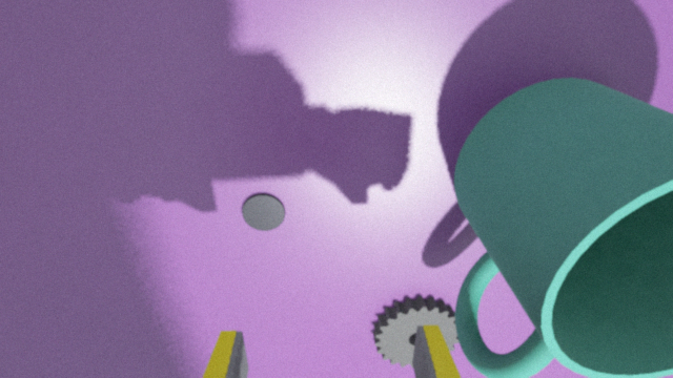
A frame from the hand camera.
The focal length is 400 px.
Query: Could you tell me the side and height adjustment to line the gripper up with the mug at pixel (551, 212)? Answer in a sentence.
Result: It needs 2.5 in right and 1.9 in up.
Query: side-to-side offset of the coin at pixel (263, 212) from fingertips
Tell me briefly.
Result: Looks like 1.2 in left.
Query: Say whether the gear at pixel (405, 323) is less than 2 in from the pincer tips. Yes or no?
Result: no
Query: Please find the distance between the spot at pixel (350, 198) and the gripper's fingertips. Tell me briefly.
Result: Around 2.8 in to the spot at pixel (350, 198).
Query: Left or right of the claw is the spot at pixel (293, 235)? Answer in a sentence.
Result: That's left.
Query: Gripper needs to go left or right to reach the spot at pixel (14, 252)? Tell me briefly.
Result: Left!
